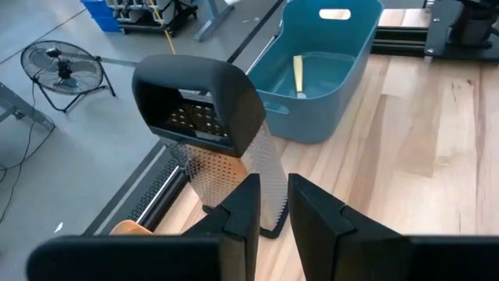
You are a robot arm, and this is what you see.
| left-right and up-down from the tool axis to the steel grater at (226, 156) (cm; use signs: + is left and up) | [3.3, -3.1] |
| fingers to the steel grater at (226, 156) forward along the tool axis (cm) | 10.8 |
